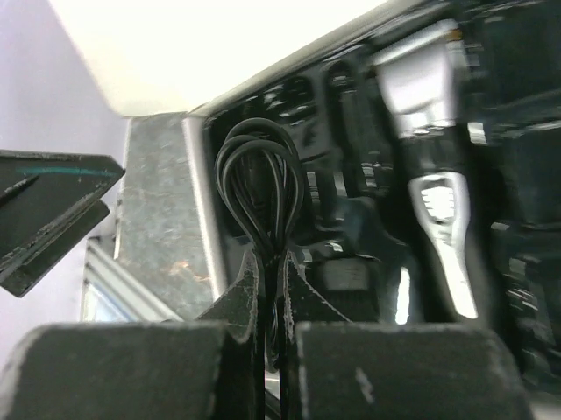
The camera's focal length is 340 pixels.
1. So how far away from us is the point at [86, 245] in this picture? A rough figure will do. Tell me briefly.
The range from the camera to the point at [86, 245] is 53 centimeters.
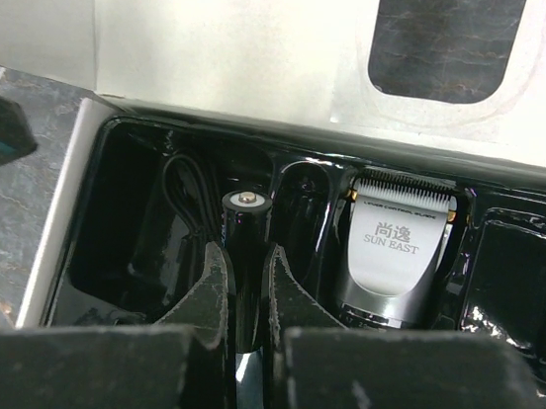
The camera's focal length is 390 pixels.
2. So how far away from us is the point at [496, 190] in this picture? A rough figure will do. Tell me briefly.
The range from the camera to the point at [496, 190] is 15 centimeters.
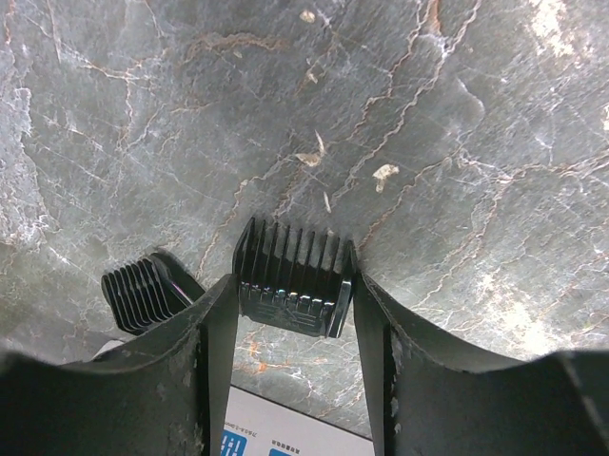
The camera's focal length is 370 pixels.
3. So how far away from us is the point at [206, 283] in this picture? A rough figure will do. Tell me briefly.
The range from the camera to the point at [206, 283] is 17 centimeters.
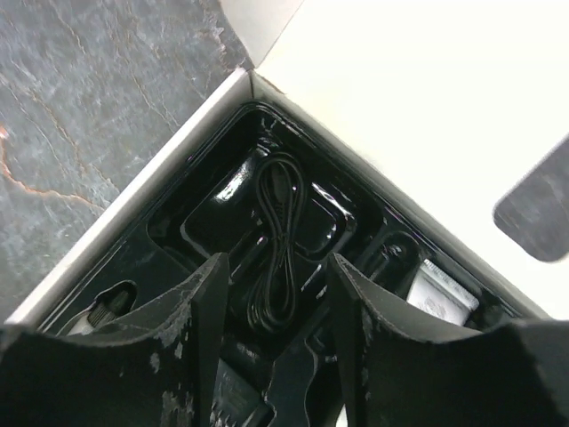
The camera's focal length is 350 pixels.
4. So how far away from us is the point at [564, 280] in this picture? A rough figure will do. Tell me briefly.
The range from the camera to the point at [564, 280] is 17 centimeters.
